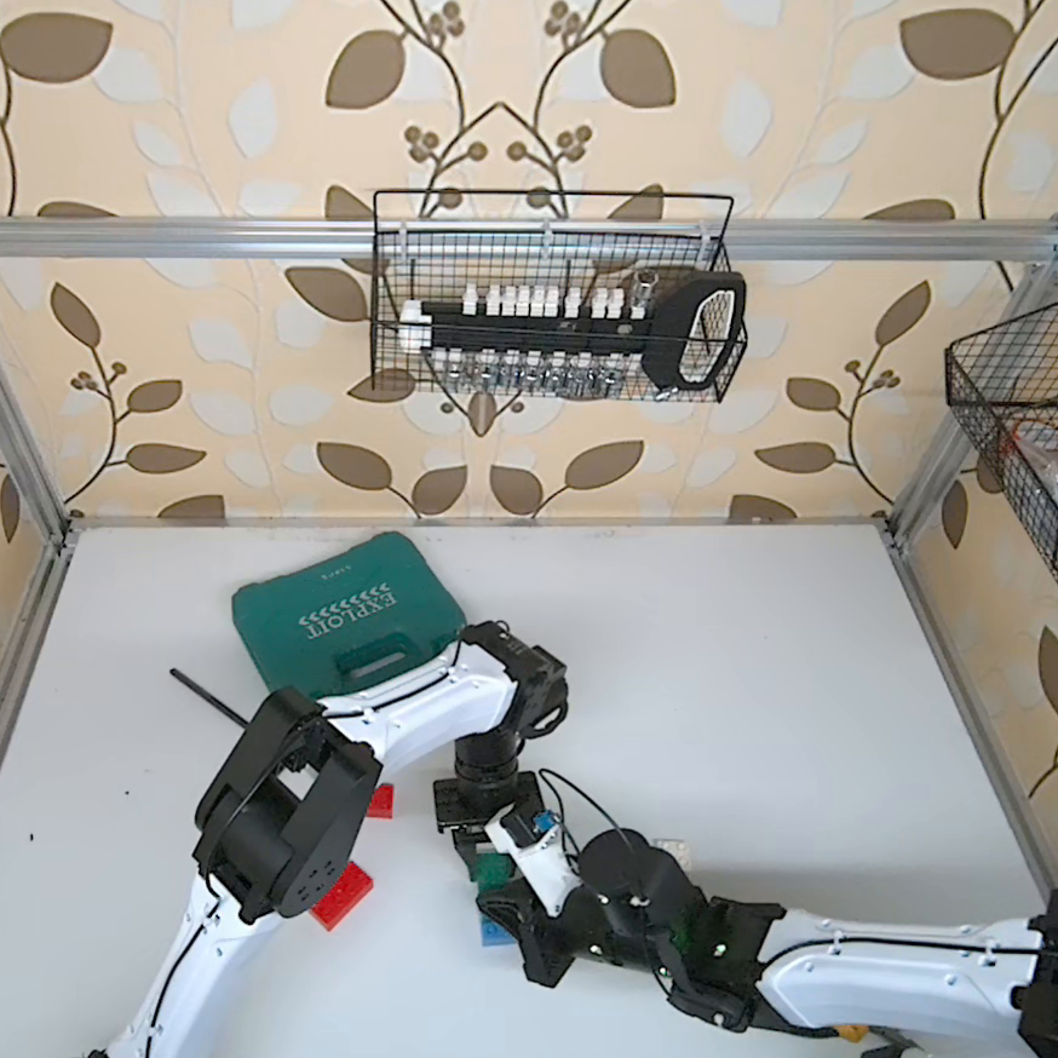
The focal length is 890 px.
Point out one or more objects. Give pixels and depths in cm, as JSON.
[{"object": "black allen key", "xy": [236, 717], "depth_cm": 103.5}]
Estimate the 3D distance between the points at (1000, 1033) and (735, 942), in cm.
18.3
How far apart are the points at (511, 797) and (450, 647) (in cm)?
18.7
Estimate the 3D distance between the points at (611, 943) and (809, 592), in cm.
64.6
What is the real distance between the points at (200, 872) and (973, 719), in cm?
94.8
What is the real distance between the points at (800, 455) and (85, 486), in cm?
96.6
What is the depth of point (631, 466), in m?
1.20
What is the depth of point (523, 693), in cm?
72.0
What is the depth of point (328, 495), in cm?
122.7
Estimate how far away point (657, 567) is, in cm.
118.4
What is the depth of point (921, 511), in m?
1.21
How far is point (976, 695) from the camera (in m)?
1.11
